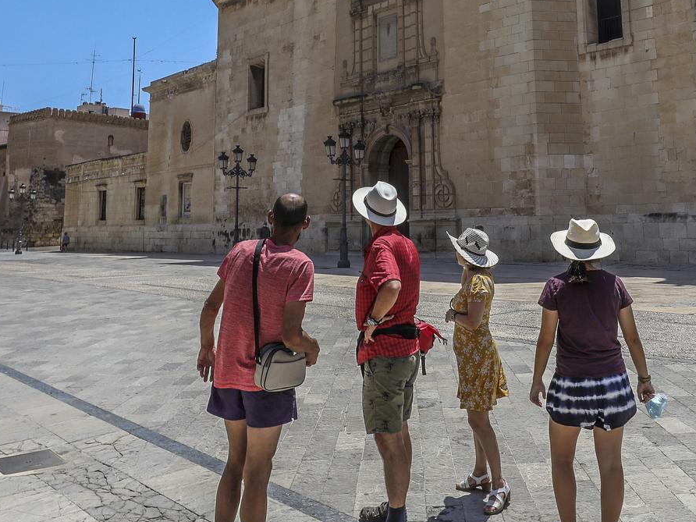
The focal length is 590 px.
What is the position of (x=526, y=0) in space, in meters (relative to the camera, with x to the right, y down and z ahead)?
(5.42, -7.89, 17.76)

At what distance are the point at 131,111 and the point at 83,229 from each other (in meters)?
29.0

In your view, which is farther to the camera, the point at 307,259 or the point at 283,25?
the point at 283,25

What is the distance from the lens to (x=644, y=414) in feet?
14.8

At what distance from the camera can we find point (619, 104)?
54.1 feet

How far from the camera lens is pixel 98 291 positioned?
45.1 feet

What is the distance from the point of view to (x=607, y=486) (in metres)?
2.47

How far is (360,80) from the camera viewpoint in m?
22.5

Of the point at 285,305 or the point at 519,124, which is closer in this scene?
the point at 285,305

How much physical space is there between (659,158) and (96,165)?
105 ft

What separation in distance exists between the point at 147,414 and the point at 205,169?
2559cm

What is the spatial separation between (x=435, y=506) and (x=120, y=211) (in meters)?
34.9

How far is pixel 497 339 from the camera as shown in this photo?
725cm

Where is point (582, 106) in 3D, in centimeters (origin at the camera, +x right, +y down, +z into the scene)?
(704, -463, 1735)

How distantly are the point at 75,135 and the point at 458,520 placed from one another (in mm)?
49130

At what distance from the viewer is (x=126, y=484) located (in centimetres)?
349

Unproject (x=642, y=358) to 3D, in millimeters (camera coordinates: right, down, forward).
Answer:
(1336, 442, 2562)

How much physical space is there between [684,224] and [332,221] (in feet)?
40.2

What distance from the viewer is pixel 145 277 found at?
16.9 meters

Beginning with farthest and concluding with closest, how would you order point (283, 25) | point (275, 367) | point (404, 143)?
point (283, 25) > point (404, 143) > point (275, 367)

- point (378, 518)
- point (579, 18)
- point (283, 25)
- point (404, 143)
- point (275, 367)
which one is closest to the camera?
point (275, 367)

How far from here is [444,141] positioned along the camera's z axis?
19857mm

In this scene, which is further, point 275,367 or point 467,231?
point 467,231
